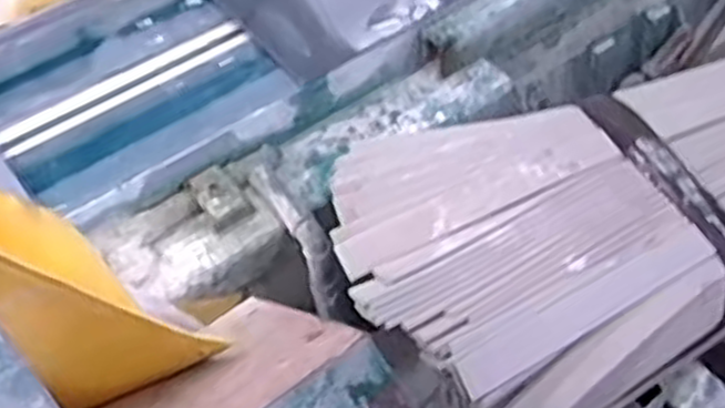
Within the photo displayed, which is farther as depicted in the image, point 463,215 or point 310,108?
point 310,108

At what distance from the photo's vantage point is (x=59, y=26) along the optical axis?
1.054 metres

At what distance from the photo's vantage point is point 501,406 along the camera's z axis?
72.3 cm

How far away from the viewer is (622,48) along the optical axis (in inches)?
48.77

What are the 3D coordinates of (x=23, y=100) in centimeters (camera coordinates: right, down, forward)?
(-37.0, -11.6, 103.1)

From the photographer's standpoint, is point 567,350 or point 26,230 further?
point 567,350

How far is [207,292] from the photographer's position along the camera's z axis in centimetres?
90.3

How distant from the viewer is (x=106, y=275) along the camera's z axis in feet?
2.300

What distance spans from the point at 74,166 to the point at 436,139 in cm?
36.4

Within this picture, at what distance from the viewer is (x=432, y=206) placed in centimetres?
83.1

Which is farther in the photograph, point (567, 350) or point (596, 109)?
point (596, 109)

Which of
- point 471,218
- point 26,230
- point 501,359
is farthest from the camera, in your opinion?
point 471,218

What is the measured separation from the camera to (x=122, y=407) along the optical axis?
639mm

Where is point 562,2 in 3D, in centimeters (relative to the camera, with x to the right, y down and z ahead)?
(26.6, -26.9, 110.8)

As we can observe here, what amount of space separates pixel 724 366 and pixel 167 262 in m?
0.857

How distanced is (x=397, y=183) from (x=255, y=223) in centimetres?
16.7

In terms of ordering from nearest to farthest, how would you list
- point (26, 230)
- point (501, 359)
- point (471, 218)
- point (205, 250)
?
point (26, 230) → point (501, 359) → point (471, 218) → point (205, 250)

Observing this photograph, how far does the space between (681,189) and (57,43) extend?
715mm

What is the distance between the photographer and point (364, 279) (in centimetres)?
81.1

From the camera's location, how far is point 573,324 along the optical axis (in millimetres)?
749

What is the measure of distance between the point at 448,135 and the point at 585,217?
175 millimetres

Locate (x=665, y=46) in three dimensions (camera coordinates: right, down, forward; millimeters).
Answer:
(468, -246, 1263)

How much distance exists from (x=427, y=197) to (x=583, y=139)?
7.11 inches
